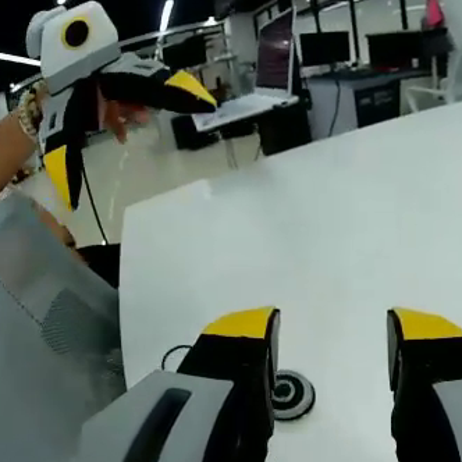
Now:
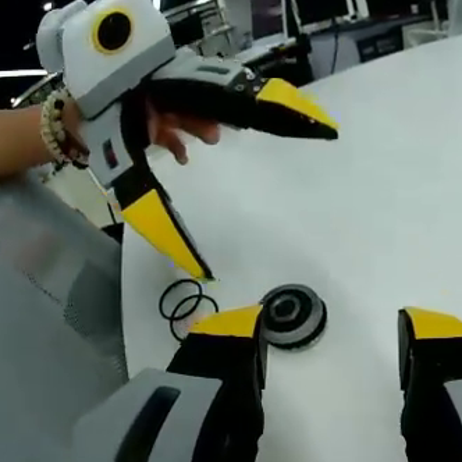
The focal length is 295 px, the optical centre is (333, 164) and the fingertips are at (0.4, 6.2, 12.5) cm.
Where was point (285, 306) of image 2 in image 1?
[283, 389]
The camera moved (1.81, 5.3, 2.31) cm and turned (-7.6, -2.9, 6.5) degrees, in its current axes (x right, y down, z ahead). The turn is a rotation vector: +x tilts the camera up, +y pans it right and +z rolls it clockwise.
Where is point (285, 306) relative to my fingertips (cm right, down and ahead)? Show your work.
Match in image 1: (283, 389)
Lens distortion: large, but it has little effect on this depth
With the camera's turn undone = (283, 389) rotated by (7.6, 2.9, -6.5) degrees = (323, 335)
Disparity in x = 323 - 285 = 38 px
Pixels from centre = 323 - 333 = -10 px
Depth = (focal length · move right - pixels from centre · move ahead) / disparity = (295 · 1.81 - (-10) · 2.31) / 38 = (533.95 - (-23.1)) / 38 = 557.05 / 38 = 14.7 cm
Right of the camera ≈ -2.6 cm
Down from the camera ≈ 7.8 cm
From the fingertips = (right, down, depth) - fingertips = (-2.6, 7.8, 14.7) - (0.4, 6.2, 12.5) = (-3.0, 1.6, 2.2) cm
Between the fingers? no
